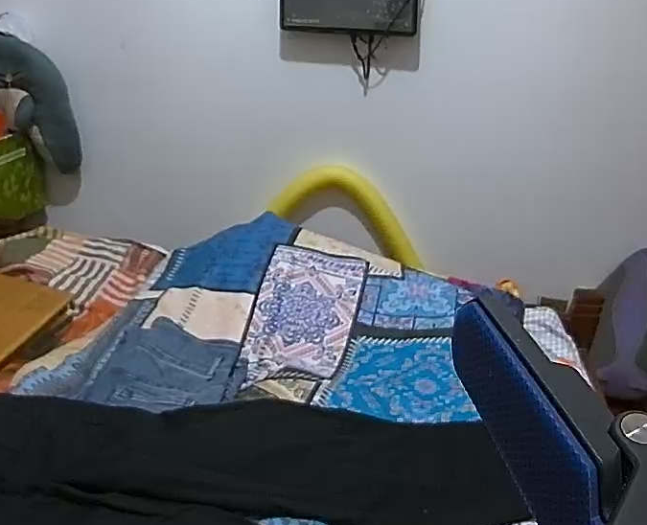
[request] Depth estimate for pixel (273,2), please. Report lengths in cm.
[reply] 164.0 cm
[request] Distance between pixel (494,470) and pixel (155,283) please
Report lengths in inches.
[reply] 27.3 in
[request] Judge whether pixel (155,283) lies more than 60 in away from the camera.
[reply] no
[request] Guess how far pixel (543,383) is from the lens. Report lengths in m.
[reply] 0.101 m
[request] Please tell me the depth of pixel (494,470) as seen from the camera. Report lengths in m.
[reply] 0.654 m
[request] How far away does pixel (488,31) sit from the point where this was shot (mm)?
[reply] 1592 mm
